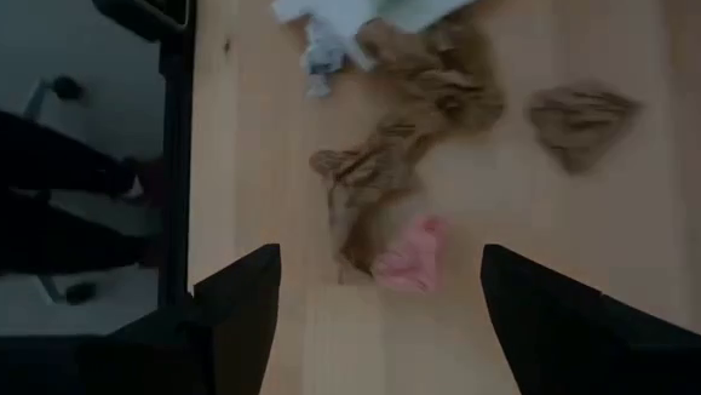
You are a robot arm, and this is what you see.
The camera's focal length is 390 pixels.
What depth does the camera see the pink-red scrap at 414,257 at? (Unit: mm) Reply in plain English. The camera depth at the pink-red scrap at 414,257 is 185 mm.
Is the spot at pixel 196,256 nearer the camera than the spot at pixel 467,332, or is it the reverse? Reply in plain English. The spot at pixel 196,256 and the spot at pixel 467,332 differ in depth, and the closer of them is the spot at pixel 467,332.
what is distance of the brown scrap at 367,183 to the camera
(Unit: mm) Reply in plain English. Measured from the camera, the brown scrap at 367,183 is 203 mm away.
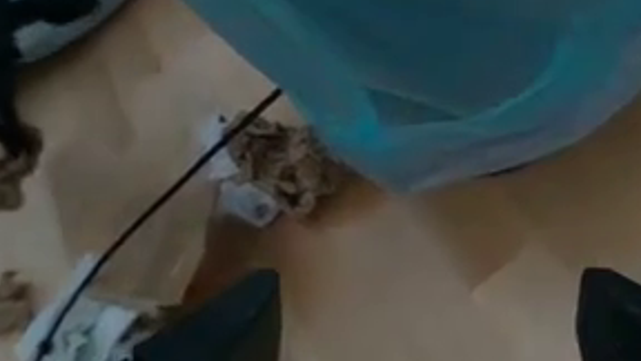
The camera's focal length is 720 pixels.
What depth does the camera see the table at 403,342 at? (Unit: mm) Reply in plain English. The camera depth at the table at 403,342 is 353 mm.
Is the spot at pixel 608,172 nearer the camera than the spot at pixel 566,43, or is it the reverse? Reply in plain English. The spot at pixel 608,172 and the spot at pixel 566,43 differ in depth, and the closer of them is the spot at pixel 566,43.
what is distance of the spot at pixel 301,337 to the camera
(Unit: mm) Reply in plain English. Measured from the camera, the spot at pixel 301,337 is 386 mm away.
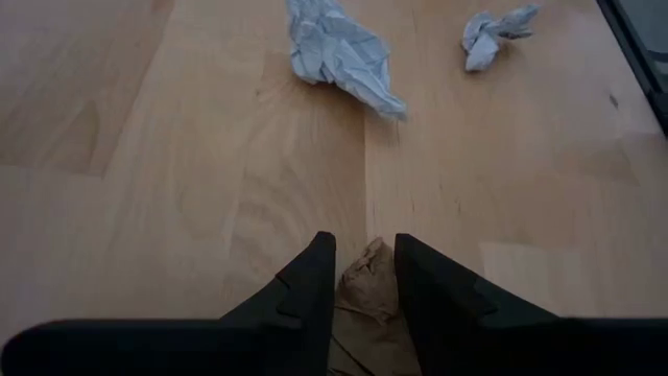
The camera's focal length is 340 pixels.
What depth does the camera see the spot at pixel 380,352 at? (Unit: mm) Reply in plain English. The camera depth at the spot at pixel 380,352 is 100 mm.
Is the spot at pixel 198,281 nearer the camera than the spot at pixel 296,79, or is it the reverse? Reply in plain English. The spot at pixel 198,281 and the spot at pixel 296,79 differ in depth, and the closer of them is the spot at pixel 198,281.
what is distance of the brown paper scrap at 367,287 to the camera
(Unit: mm) Reply in plain English. Measured from the camera, the brown paper scrap at 367,287 is 106 mm away.
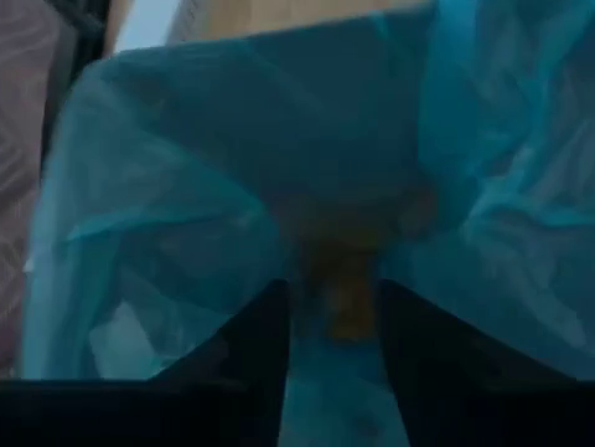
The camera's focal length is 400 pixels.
What depth does the camera see the spot at pixel 522,206 at? (Unit: mm) Reply in plain English. The camera depth at the spot at pixel 522,206 is 152 mm.
Is the spot at pixel 191,369 nearer the camera than the spot at pixel 577,201, or is it the reverse? Reply in plain English. The spot at pixel 191,369 and the spot at pixel 577,201 differ in depth, and the closer of them is the spot at pixel 191,369.
what is distance of the spot at pixel 492,368 to the camera
(Unit: mm) Reply in plain English. Measured from the camera, the spot at pixel 492,368 is 61 mm away.
